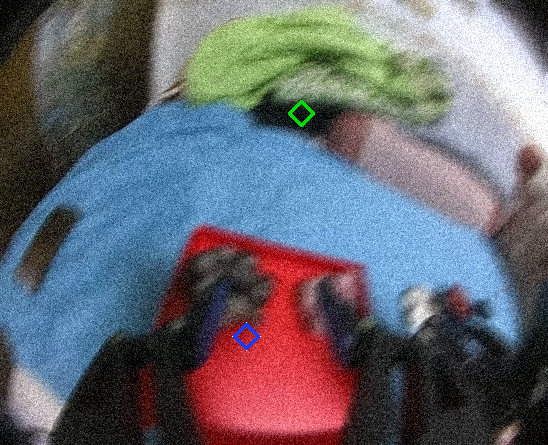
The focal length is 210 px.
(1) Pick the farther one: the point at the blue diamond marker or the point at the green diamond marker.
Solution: The point at the green diamond marker.
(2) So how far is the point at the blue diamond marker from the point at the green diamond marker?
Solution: Roughly 22.6 inches.
